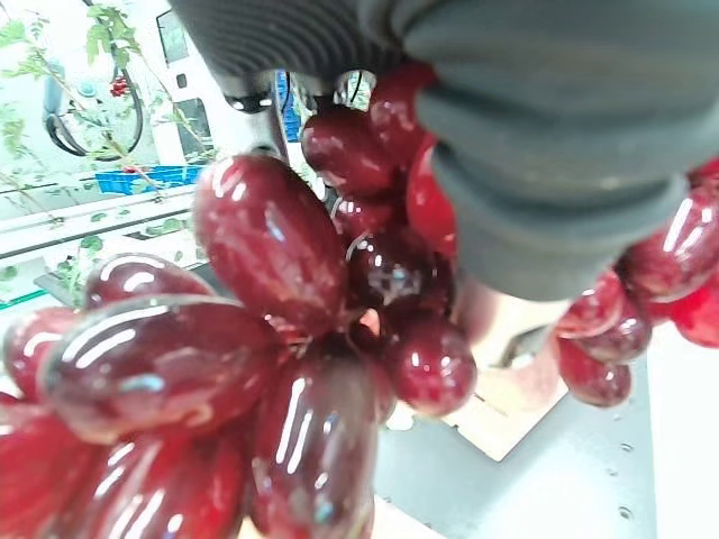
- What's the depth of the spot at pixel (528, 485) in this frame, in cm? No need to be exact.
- 37 cm
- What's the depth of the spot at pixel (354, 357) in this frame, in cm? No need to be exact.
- 7 cm
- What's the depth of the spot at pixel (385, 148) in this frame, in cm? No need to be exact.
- 8 cm
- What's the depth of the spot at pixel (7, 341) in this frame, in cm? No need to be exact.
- 7 cm
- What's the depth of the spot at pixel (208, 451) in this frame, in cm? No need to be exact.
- 6 cm
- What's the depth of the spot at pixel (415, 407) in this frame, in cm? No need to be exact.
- 7 cm
